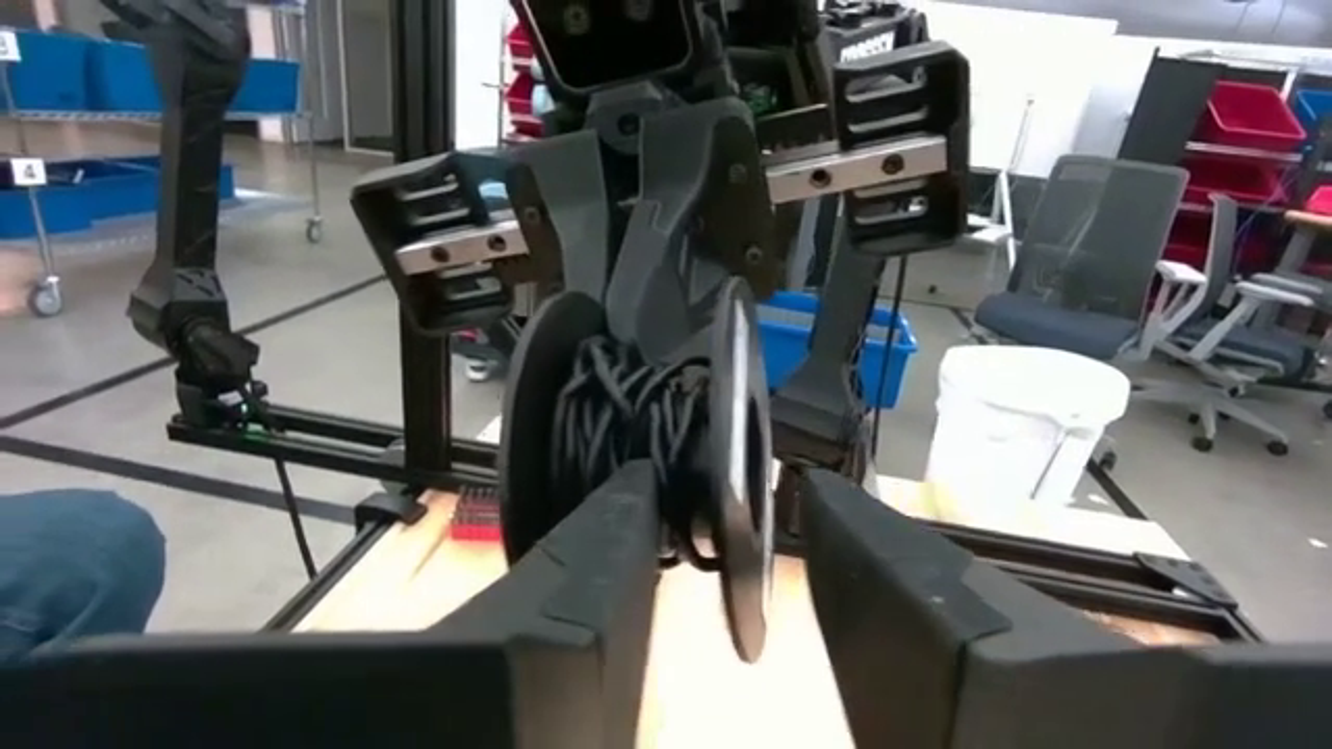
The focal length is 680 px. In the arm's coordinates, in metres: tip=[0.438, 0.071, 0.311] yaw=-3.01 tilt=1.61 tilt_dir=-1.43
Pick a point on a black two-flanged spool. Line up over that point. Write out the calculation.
Black two-flanged spool: pixel (723, 485)
Going straight down, the gripper lands at: (734, 491)
Error right in the image ≈ -0.003 m
Error up in the image ≈ -0.004 m
Image right, in the arm's axes = (cos(yaw), sin(yaw)) = (cos(-3.01), sin(-3.01)) = (-0.991, -0.131)
Image up, in the arm's axes = (-sin(yaw), cos(yaw)) = (0.131, -0.991)
Move = error right * image right + error up * image up = -0.003 * (-0.991, -0.131) + (-0.004) * (0.131, -0.991) = (0.002, 0.004) m
Target = tip + move = (0.438, 0.071) + (0.002, 0.004) = (0.440, 0.075) m
Distance to move = sqrt(0.002^2 + 0.004^2) = 0.004 m
Already lined up (within 0.02 m)? 0.004 < 0.02, so yes
